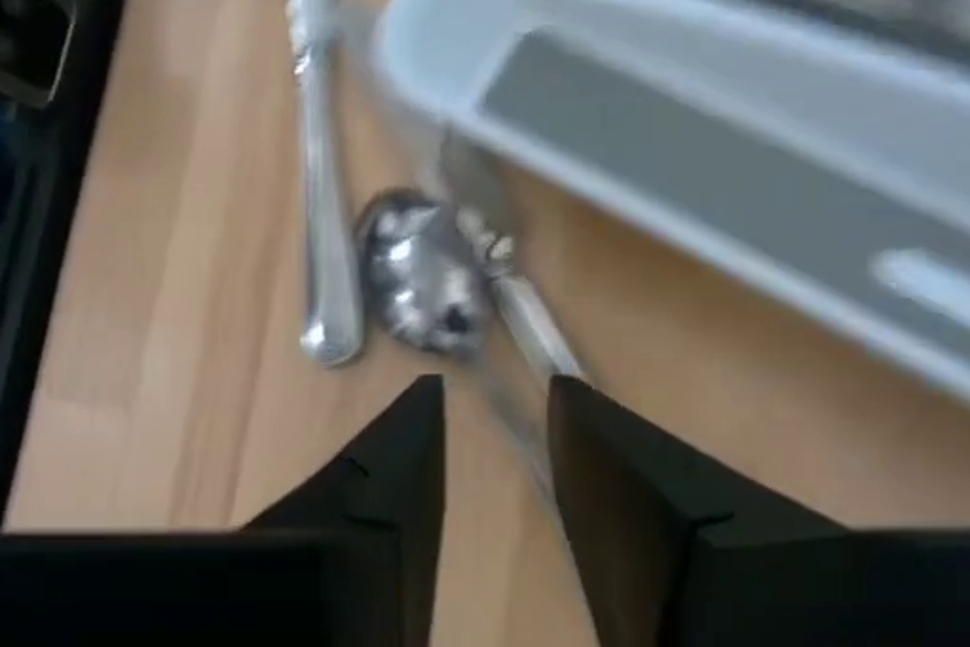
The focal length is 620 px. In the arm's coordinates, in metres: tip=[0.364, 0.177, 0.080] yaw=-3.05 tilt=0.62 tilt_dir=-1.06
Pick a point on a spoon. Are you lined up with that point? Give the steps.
Spoon: pixel (426, 296)
Where the gripper would land if lowered straight down: (549, 421)
Gap right in the image ≈ -0.038 m
Gap up in the image ≈ 0.040 m
Image right, in the arm's axes = (cos(yaw), sin(yaw)) = (cos(-3.05), sin(-3.05)) = (-0.996, -0.091)
Image up, in the arm's axes = (-sin(yaw), cos(yaw)) = (0.091, -0.996)
Move = gap right × image right + gap up × image up = -0.038 × (-0.996, -0.091) + 0.040 × (0.091, -0.996) = (0.041, -0.036) m
Target = tip + move = (0.364, 0.177) + (0.041, -0.036) = (0.405, 0.141) m
Length of the move = √(0.041² + (-0.036)²) = 0.055 m
Lined up (within 0.02 m)? 0.055 ≥ 0.02, so no
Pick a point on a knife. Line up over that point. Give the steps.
Knife: pixel (460, 175)
Where the gripper would land if lowered straight down: (549, 421)
Gap right in the image ≈ -0.026 m
Gap up in the image ≈ 0.080 m
Image right, in the arm's axes = (cos(yaw), sin(yaw)) = (cos(-3.05), sin(-3.05)) = (-0.996, -0.091)
Image up, in the arm's axes = (-sin(yaw), cos(yaw)) = (0.091, -0.996)
Move = gap right × image right + gap up × image up = -0.026 × (-0.996, -0.091) + 0.080 × (0.091, -0.996) = (0.033, -0.077) m
Target = tip + move = (0.364, 0.177) + (0.033, -0.077) = (0.397, 0.100) m
Length of the move = √(0.033² + (-0.077)²) = 0.084 m
Lined up already (within 0.02 m)? 0.084 ≥ 0.02, so no
